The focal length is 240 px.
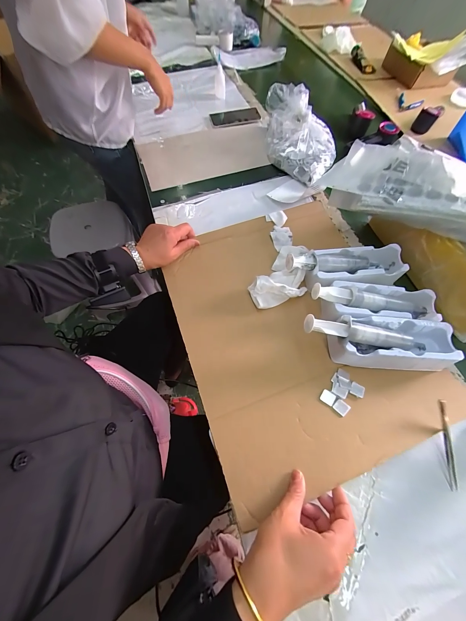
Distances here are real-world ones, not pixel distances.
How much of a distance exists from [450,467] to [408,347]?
0.178m

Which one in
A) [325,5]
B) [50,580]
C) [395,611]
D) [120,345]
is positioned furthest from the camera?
[325,5]

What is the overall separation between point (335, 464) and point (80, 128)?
0.947m

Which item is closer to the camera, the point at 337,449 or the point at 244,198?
the point at 337,449

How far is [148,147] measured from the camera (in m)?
0.687

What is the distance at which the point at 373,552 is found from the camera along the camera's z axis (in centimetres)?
32.2

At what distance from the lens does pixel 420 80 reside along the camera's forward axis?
0.897 metres

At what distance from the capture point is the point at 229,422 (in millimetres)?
370

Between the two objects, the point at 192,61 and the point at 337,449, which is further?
the point at 192,61

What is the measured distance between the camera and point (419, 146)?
459 mm

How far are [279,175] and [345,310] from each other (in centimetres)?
44.1

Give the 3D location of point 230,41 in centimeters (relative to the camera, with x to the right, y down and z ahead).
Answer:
(-1.1, -113.2, 97.7)

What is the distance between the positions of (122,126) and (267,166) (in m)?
0.426

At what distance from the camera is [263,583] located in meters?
0.219

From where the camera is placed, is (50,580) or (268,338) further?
(268,338)

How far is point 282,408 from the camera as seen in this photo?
383mm

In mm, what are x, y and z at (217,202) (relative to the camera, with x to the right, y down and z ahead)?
(-42, -277, 597)

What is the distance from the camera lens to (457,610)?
30.2 centimetres

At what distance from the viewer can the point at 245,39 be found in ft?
3.346

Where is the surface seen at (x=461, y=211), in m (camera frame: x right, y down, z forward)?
(0.397, -0.173, 0.415)

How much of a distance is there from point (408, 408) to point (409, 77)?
1.267m

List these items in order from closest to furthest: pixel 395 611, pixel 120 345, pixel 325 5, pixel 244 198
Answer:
pixel 395 611, pixel 244 198, pixel 120 345, pixel 325 5

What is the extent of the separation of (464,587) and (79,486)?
0.488 metres
